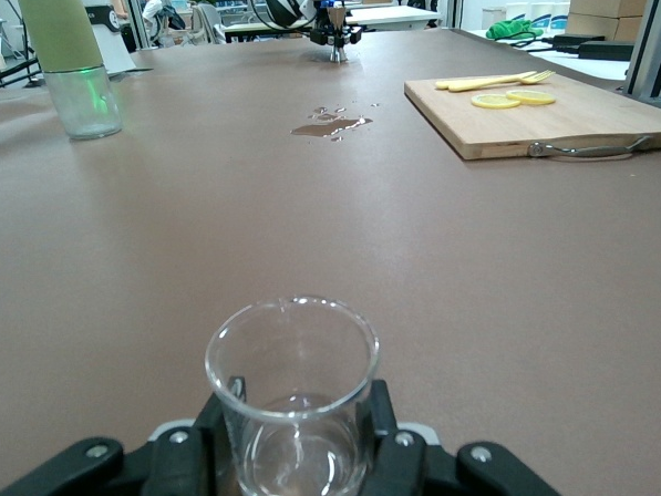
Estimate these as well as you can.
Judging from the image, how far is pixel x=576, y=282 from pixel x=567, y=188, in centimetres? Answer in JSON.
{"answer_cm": 13.6}
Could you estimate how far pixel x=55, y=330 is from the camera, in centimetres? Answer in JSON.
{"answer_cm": 22.6}
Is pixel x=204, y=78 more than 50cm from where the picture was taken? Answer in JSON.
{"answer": true}
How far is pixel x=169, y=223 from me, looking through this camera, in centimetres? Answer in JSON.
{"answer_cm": 32.9}
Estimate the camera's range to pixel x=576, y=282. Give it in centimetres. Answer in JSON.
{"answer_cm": 23.3}
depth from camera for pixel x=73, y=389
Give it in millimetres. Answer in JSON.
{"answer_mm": 189}
